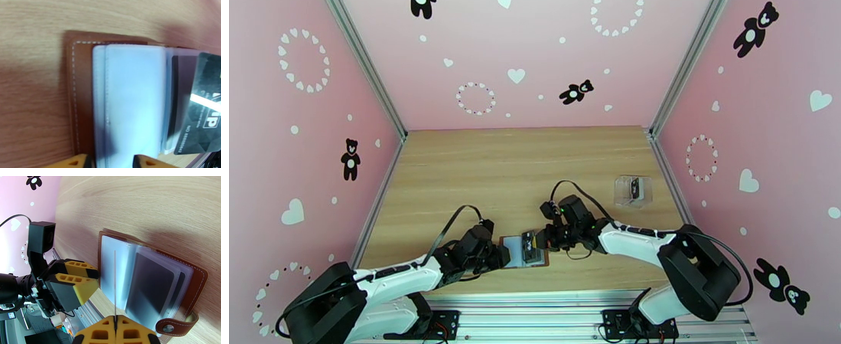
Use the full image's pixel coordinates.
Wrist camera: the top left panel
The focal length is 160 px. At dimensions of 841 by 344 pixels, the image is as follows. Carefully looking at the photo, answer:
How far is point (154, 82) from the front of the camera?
0.108m

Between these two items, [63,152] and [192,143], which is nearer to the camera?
[63,152]

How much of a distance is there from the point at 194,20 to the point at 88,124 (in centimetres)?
16.4

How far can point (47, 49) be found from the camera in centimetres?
7.6

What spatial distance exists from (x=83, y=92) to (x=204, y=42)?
0.177m

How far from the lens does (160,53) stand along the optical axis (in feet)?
0.356

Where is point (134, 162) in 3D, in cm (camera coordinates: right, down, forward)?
(1.4, 4.6, 8.5)

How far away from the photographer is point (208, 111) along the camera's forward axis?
10.5cm

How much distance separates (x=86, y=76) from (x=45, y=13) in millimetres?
41

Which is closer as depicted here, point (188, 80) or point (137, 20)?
point (137, 20)

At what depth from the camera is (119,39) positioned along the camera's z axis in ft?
0.331

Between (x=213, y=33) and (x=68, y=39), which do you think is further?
(x=213, y=33)

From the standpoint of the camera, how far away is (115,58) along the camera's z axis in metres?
0.088

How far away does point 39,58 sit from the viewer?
7.4 cm

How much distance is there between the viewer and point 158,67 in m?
0.109

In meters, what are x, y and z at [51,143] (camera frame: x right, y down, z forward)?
(-0.033, 0.034, 0.083)
